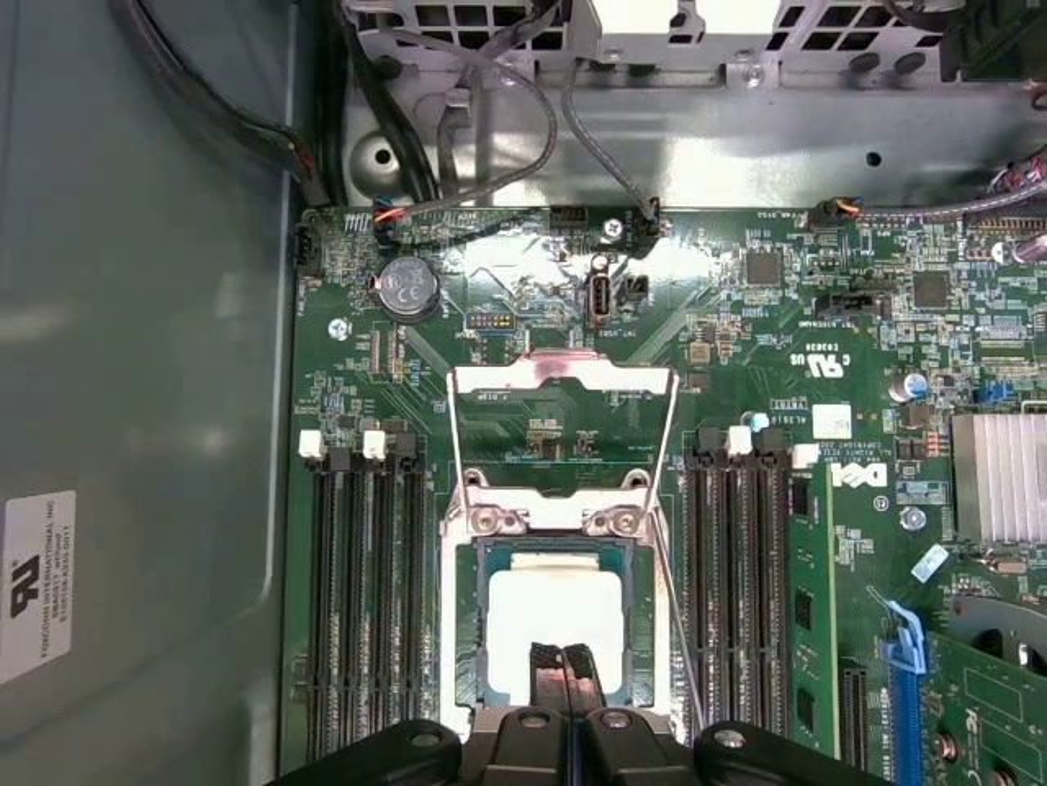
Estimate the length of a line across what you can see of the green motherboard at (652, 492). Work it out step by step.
Physical size ≈ 22.6 cm
Edges: (288, 485), (957, 499)
Size in pixels = √((957 - 288)² + (499 - 485)²) = 669 px
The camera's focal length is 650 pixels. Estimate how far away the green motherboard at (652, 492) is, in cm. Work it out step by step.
Distance from the camera = focal length × physical size / size in pixels = 650 × 22.6 / 669 = 22.0 cm
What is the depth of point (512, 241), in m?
0.226
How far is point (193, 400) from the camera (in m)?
0.164
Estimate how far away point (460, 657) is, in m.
0.211
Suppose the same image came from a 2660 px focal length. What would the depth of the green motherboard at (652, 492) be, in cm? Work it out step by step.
Distance from the camera = focal length × physical size / size in pixels = 2660 × 22.6 / 669 = 89.9 cm
